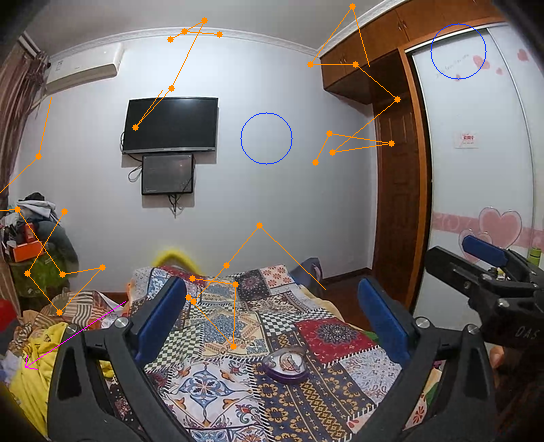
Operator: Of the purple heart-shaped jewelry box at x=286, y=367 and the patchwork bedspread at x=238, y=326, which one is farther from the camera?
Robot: The patchwork bedspread
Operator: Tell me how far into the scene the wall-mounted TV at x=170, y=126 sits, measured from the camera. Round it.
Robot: 127 cm
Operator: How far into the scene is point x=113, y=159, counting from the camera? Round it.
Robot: 119 cm
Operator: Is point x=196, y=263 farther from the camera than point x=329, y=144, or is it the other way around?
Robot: Point x=329, y=144
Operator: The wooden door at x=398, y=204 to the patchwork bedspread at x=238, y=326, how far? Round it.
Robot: 192 cm
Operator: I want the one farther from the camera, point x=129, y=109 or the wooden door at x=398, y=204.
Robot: The wooden door at x=398, y=204
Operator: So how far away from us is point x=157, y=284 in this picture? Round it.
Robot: 69 cm
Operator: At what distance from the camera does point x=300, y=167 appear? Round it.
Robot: 178 cm
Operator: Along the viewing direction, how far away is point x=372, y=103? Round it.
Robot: 195 cm
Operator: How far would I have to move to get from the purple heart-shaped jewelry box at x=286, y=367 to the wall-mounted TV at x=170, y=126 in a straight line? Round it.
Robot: 155 cm
